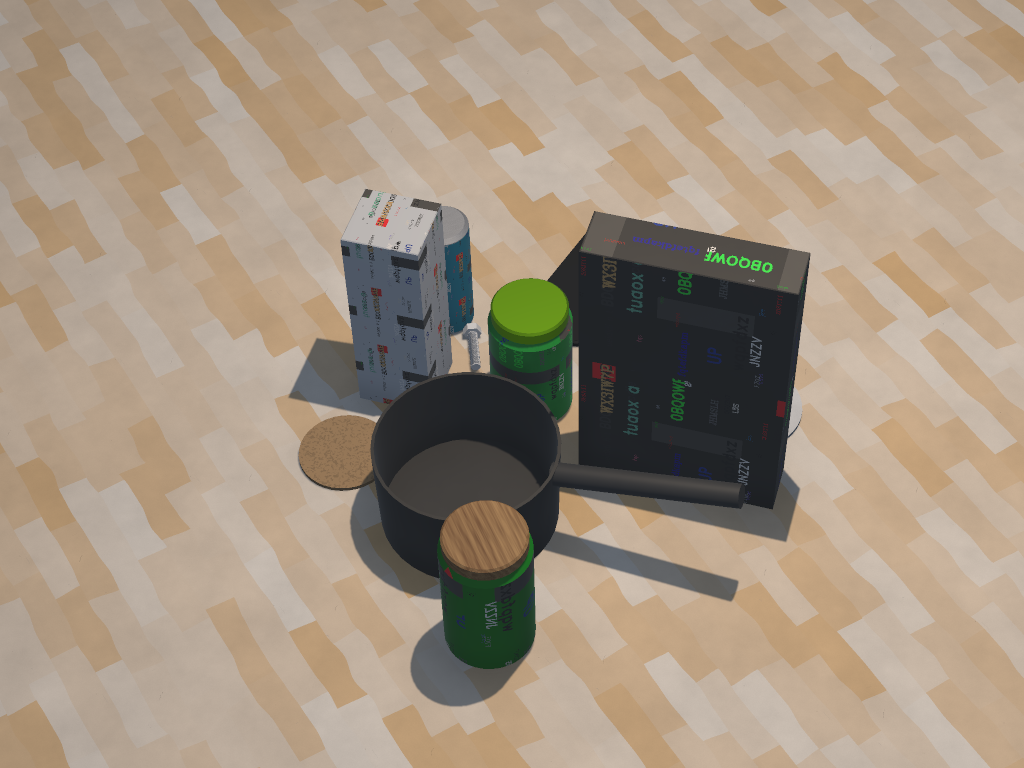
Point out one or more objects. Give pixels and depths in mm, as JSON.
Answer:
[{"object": "jar", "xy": [487, 584], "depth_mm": 1692}]

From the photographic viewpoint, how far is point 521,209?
7.070 ft

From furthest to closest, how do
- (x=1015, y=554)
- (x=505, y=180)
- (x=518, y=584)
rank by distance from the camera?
1. (x=505, y=180)
2. (x=1015, y=554)
3. (x=518, y=584)

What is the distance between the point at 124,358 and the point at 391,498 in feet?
1.255

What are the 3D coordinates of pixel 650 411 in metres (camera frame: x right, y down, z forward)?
(0.124, 0.025, 1.840)

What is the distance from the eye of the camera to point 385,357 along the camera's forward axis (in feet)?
6.346

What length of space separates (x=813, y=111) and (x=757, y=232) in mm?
196

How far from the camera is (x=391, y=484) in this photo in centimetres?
192.1

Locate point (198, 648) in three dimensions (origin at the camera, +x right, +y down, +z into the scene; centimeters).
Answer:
(-27.6, 23.3, 181.4)

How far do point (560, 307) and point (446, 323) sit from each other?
134 mm

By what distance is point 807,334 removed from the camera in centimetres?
203.3

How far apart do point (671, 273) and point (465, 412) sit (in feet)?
1.016

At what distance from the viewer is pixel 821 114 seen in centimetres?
223.8

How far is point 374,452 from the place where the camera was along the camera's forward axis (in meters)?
1.838

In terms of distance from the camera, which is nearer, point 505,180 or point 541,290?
point 541,290

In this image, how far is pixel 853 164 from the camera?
86.08 inches

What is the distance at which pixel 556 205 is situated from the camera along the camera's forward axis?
2.157 metres

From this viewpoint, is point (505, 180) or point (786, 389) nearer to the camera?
point (786, 389)
